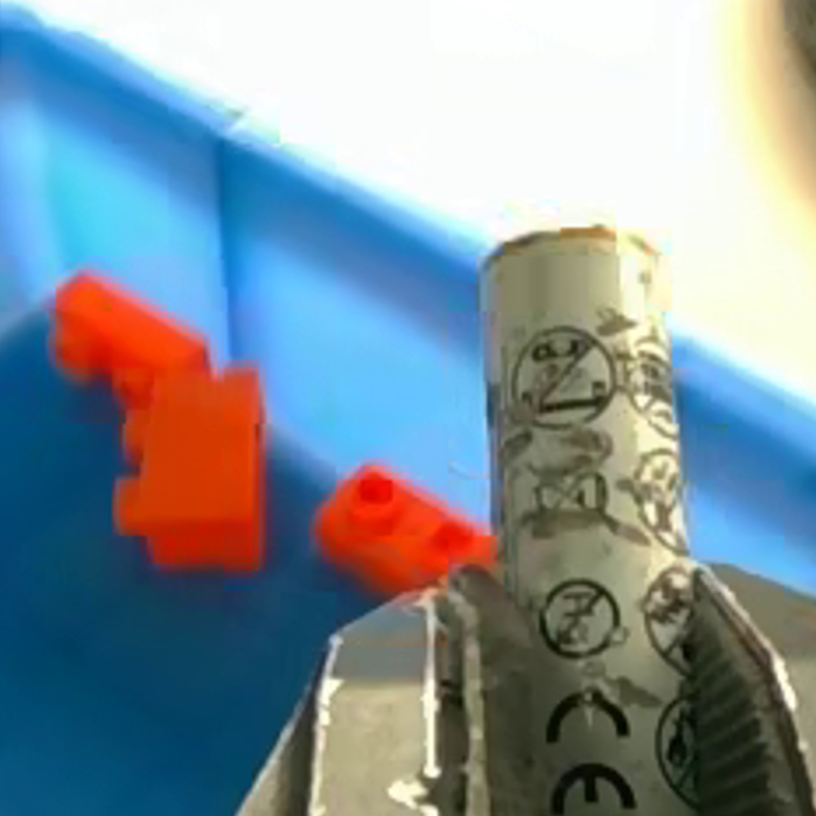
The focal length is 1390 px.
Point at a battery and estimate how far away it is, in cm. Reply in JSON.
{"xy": [583, 436], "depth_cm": 10.4}
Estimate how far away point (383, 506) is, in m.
0.219
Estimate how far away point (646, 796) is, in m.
0.090
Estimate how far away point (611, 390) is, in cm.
10.5
